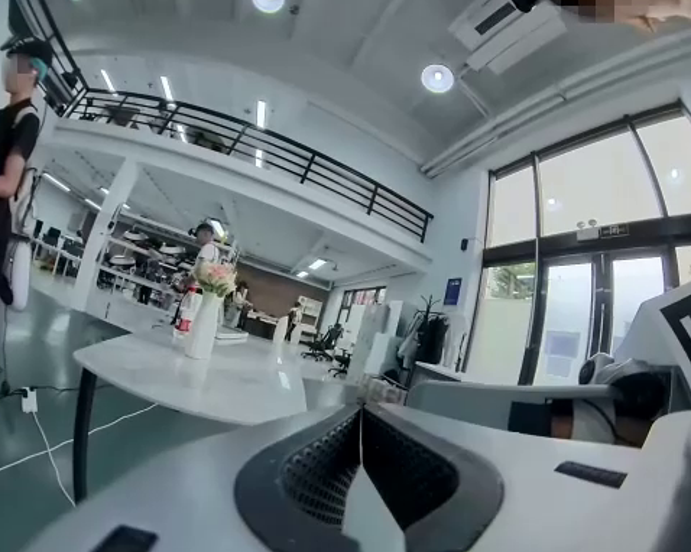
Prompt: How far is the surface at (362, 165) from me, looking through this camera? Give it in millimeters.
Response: 4534 mm

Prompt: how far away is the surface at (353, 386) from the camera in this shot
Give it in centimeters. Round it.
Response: 444 cm

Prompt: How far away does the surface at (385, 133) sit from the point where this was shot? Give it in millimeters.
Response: 4617 mm

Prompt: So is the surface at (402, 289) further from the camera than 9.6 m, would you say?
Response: no

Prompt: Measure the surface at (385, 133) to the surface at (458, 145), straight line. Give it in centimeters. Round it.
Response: 167 cm

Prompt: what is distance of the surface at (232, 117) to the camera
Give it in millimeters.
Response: 3398 mm

